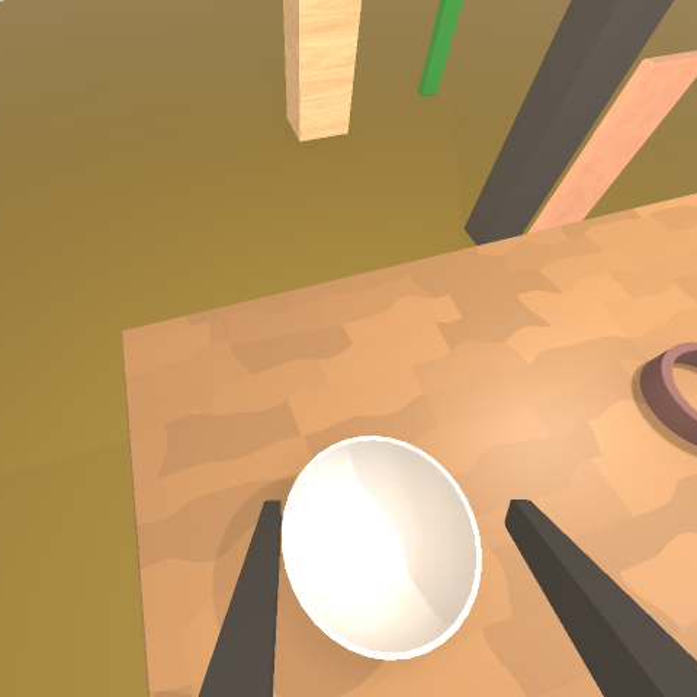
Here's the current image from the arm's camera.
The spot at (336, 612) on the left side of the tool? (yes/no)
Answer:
yes
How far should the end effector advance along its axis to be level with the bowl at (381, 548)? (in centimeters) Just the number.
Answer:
8.0
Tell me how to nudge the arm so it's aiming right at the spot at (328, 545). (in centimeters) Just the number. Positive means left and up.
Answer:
[1.7, -11.7]
